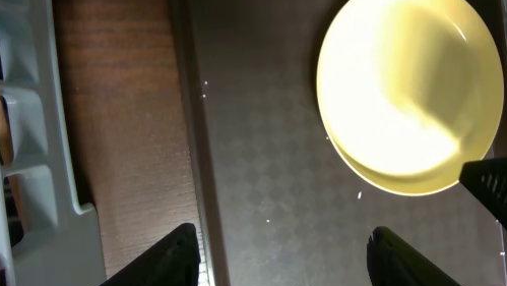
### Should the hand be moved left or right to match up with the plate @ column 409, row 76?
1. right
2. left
1

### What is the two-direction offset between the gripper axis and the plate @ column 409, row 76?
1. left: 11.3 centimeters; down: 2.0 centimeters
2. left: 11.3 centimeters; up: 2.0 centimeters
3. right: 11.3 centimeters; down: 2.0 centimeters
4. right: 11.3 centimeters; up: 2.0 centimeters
3

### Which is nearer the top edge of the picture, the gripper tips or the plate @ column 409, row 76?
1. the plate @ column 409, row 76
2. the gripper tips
1

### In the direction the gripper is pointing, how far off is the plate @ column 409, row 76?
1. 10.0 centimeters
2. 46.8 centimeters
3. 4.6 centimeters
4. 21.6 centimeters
4

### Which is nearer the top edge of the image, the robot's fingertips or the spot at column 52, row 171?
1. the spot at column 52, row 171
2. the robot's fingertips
1

